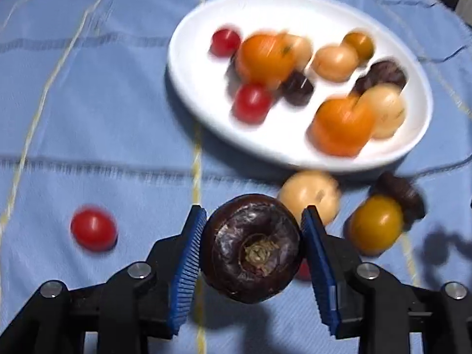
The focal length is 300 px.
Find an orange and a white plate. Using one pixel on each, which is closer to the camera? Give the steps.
Orange: at (342, 125), depth: about 21.0 cm
White plate: at (198, 75), depth: about 26.6 cm
Compare the depths: 21.0 < 26.6
Closer to the camera: orange
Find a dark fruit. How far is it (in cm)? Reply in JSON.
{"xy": [250, 242], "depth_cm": 9.6}
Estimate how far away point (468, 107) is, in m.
0.302
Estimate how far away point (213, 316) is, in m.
0.162
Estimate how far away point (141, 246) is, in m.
0.182
